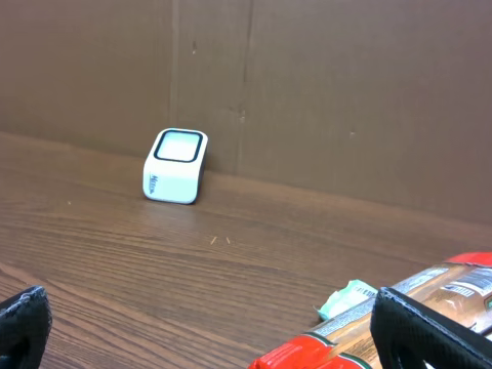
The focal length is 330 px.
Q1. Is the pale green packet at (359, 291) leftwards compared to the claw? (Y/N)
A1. N.

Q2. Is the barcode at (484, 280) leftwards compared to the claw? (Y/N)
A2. N.

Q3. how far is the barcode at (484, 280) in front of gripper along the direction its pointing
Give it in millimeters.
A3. Around 153 mm.

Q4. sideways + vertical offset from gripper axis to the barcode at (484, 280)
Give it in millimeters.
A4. Right: 236 mm, down: 122 mm.

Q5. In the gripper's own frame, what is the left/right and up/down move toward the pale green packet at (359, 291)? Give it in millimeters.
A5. Right: 155 mm, down: 176 mm.

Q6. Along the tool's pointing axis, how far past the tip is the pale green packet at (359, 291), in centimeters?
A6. Around 19.7 cm.

